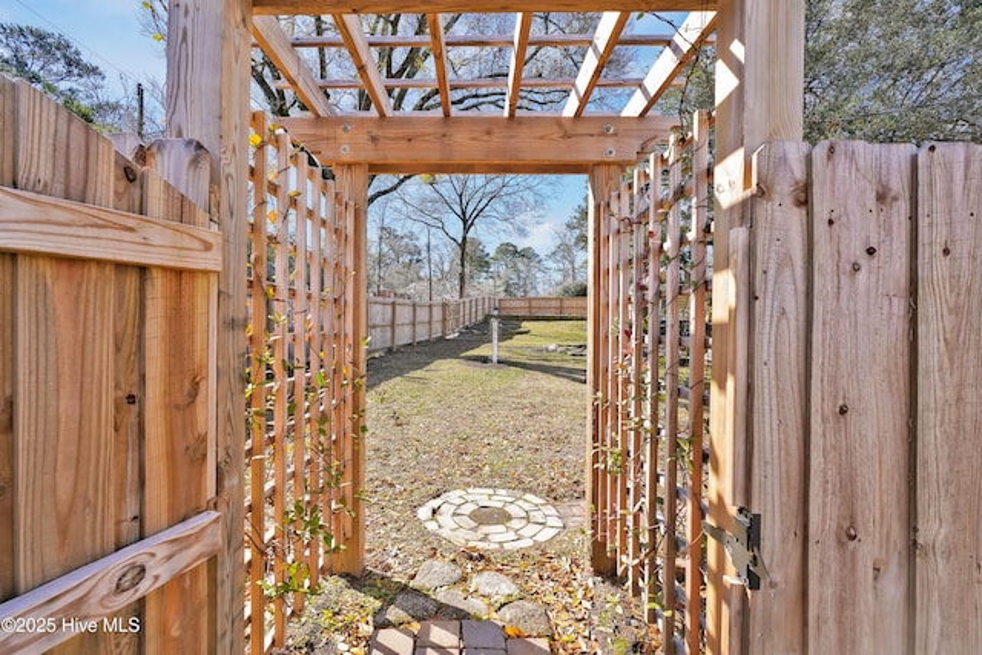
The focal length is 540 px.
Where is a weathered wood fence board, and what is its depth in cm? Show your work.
Location: (860, 391)
Opposite edges: (860, 143), (860, 645)
Size in the image = 645 - 143 = 502 px
Physical size ≈ 116.0 cm
Depth = focal length · physical size / size in the image = 540 · 116.0 / 502 = 124.8 cm
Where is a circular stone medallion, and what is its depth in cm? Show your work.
Location: (491, 519)
Opposite edges: (418, 514), (562, 523)
Size in the image = √((562 - 418)² + (523 - 514)²) = 144 px
Physical size ≈ 86.3 cm
Depth = focal length · physical size / size in the image = 540 · 86.3 / 144 = 323.6 cm
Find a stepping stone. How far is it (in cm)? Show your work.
Location: (407, 609)
Opposite edges: (375, 620), (436, 602)
Size in the image = √((436 - 375)² + (620 - 602)²) = 64 px
Physical size ≈ 28.6 cm
Depth = focal length · physical size / size in the image = 540 · 28.6 / 64 = 241.3 cm
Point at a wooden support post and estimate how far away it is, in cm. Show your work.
Location: (356, 358)
Opposite edges: (353, 572), (356, 164)
Size in the image = √((356 - 353)² + (572 - 164)²) = 408 px
Physical size ≈ 203.2 cm
Depth = focal length · physical size / size in the image = 540 · 203.2 / 408 = 268.9 cm
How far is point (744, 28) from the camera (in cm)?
134.6
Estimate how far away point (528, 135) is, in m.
2.541
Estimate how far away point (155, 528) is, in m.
1.235
